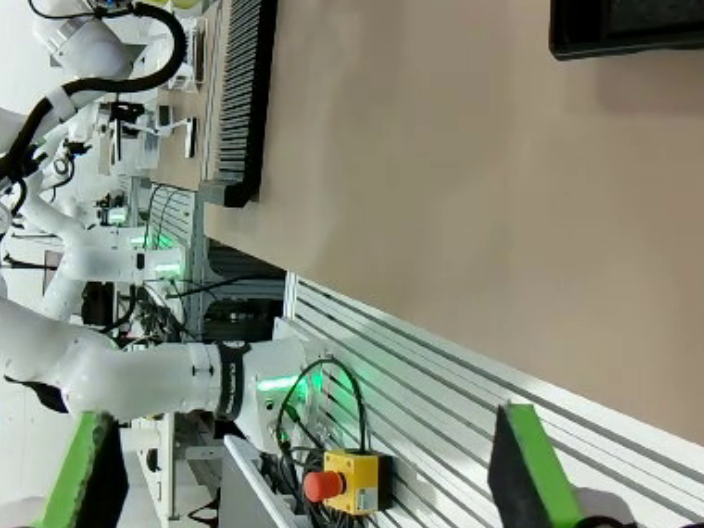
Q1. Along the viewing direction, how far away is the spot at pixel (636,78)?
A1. 0.32 m

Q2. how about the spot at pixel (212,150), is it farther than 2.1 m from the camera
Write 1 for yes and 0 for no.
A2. 0

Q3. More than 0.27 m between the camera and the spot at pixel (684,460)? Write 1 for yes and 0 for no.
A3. 1

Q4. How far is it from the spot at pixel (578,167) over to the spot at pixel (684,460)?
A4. 0.24 m

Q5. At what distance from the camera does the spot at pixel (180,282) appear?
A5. 2.11 m

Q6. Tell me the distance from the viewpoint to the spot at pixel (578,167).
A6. 0.36 m

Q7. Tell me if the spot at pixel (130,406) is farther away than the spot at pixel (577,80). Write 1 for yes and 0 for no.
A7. 1

